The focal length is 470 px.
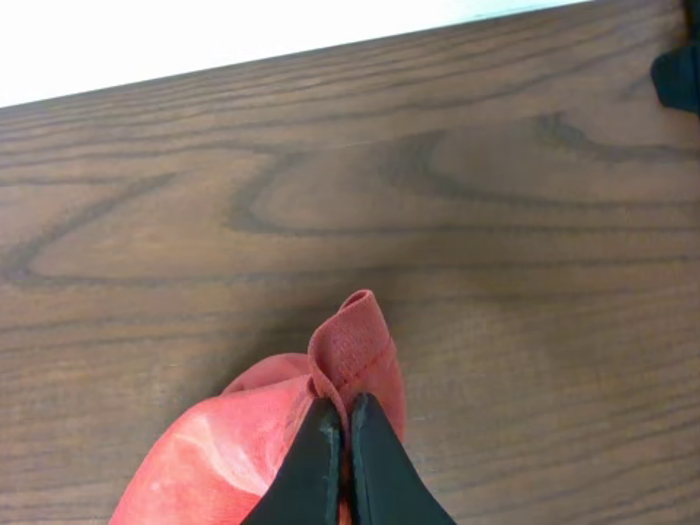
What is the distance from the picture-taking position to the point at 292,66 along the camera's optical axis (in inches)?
10.62

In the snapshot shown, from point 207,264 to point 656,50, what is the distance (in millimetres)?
261

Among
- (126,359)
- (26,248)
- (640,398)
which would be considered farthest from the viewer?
(26,248)

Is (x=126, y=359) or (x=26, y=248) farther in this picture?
(x=26, y=248)

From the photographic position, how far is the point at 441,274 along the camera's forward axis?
0.767 ft

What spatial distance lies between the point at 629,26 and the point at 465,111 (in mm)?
99

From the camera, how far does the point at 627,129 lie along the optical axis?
0.787ft

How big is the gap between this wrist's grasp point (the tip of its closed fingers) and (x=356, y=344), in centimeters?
1.9

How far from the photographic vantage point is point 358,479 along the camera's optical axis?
6.5cm

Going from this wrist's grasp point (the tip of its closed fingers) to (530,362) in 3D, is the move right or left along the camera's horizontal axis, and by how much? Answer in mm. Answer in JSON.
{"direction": "right", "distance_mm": 85}

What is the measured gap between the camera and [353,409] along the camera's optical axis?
0.288 feet

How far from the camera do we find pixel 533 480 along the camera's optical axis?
0.21 m

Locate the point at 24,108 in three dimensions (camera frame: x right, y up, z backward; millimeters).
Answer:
(-201, 95, -285)

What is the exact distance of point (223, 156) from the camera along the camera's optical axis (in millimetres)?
262

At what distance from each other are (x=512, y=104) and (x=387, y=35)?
80 mm

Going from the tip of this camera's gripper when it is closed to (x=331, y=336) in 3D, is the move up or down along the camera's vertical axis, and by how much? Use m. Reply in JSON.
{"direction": "up", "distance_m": 0.019}

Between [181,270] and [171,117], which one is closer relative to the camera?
[181,270]

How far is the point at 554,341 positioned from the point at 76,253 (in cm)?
25.4

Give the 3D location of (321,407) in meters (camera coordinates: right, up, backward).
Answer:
(-0.005, -0.028, -0.090)

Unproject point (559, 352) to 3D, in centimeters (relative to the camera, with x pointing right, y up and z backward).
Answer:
(9.6, -4.1, -22.0)

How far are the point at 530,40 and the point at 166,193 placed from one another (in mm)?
216

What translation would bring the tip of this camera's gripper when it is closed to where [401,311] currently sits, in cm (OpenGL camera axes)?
(2.7, 1.1, -13.7)

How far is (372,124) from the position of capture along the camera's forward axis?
0.840 ft

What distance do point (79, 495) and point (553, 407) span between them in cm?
23.1

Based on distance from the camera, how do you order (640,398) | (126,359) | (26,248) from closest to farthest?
(640,398) < (126,359) < (26,248)

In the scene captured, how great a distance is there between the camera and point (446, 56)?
260 millimetres

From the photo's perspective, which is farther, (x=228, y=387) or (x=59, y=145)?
(x=59, y=145)
